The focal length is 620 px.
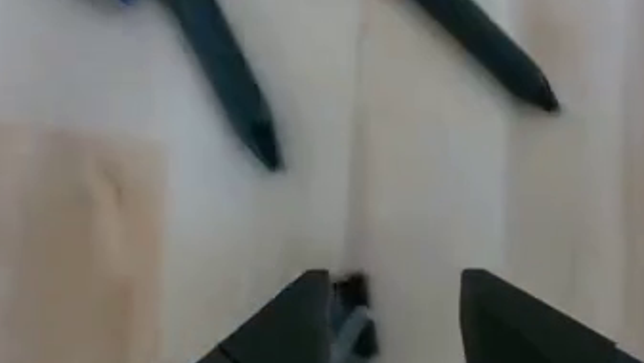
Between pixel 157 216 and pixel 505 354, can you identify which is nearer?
pixel 505 354

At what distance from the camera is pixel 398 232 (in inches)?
6.44

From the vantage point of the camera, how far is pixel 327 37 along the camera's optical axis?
15.8 centimetres

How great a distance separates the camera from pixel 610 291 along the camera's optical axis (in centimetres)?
19.1

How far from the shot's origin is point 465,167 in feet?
0.567

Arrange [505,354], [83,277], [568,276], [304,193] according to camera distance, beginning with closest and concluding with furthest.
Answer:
[505,354] < [83,277] < [304,193] < [568,276]

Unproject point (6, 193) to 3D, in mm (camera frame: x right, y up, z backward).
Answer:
(-65, -3, -128)

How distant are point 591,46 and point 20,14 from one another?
15.9 cm

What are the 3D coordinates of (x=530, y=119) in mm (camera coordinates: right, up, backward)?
(62, 18, -182)

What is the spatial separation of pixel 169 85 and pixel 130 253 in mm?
39

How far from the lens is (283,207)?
0.151m

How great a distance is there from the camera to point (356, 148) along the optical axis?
6.30 inches

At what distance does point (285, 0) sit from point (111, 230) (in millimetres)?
69

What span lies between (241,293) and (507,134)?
8.9 cm

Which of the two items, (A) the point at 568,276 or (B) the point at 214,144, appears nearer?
(B) the point at 214,144

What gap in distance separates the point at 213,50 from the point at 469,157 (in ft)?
0.252

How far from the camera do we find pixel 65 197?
0.435 feet

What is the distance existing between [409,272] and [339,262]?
0.021 meters

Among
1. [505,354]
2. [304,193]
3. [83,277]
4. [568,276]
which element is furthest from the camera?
[568,276]

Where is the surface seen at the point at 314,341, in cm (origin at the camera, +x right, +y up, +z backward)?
(-0.1, -2.1, -8.0)

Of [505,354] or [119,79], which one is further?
[119,79]

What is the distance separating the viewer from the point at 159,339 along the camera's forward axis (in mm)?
138

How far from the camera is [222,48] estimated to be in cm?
14.3
